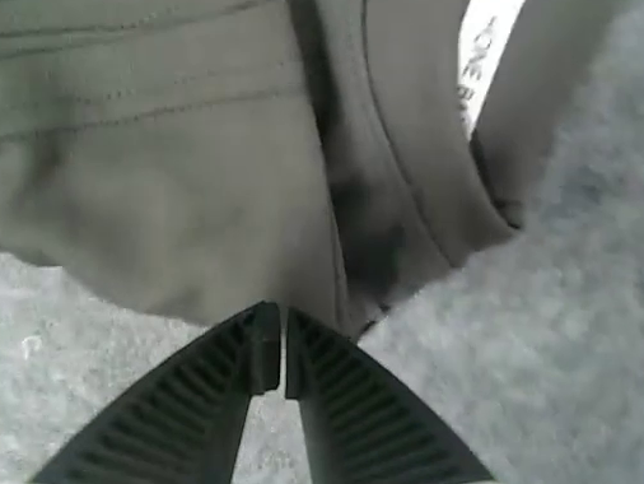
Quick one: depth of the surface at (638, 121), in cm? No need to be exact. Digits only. 15
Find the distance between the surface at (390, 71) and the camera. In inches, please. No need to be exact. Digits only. 5
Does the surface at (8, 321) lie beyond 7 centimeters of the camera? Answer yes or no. Yes.
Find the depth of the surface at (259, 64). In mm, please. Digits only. 127
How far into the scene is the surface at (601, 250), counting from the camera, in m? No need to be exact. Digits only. 0.16
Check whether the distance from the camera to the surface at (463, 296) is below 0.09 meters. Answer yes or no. No.
